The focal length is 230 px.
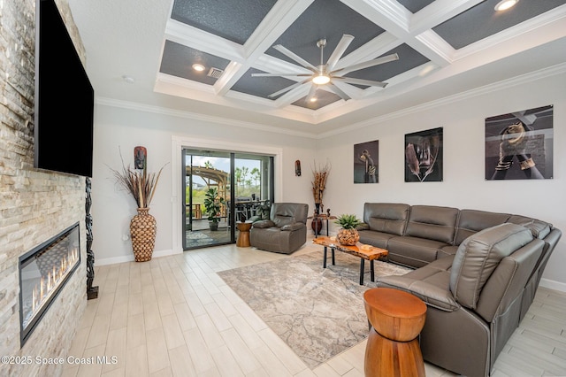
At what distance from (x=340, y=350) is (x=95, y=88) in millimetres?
4717

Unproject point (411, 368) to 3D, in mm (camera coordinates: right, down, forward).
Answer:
(787, 1100, 1425)

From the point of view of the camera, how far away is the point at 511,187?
3.39m

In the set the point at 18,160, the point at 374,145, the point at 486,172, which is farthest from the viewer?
the point at 374,145

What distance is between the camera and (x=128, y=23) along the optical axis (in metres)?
2.22

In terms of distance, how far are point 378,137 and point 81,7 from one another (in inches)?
197

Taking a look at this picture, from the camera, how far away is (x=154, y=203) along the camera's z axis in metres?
4.43

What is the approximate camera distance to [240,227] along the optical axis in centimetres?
511

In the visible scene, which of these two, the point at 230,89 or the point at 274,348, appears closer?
the point at 274,348

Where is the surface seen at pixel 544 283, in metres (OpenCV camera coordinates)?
(3.50, 1.27, 3.12)

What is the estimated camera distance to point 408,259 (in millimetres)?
3611

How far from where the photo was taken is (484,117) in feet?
12.0

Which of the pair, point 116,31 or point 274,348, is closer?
point 274,348

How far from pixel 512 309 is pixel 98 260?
5.33 meters

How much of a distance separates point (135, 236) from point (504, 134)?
605cm

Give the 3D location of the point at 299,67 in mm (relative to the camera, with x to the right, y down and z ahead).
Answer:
(248, -1827, 3527)

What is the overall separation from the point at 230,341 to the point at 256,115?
13.5ft

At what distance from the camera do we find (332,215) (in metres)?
6.20

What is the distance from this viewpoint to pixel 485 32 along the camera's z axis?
2770mm

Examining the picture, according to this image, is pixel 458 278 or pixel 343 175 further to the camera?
pixel 343 175

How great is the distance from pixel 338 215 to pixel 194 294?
13.5 ft

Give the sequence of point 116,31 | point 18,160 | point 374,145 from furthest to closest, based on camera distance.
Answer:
point 374,145, point 116,31, point 18,160

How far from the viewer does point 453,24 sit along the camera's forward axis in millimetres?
2654
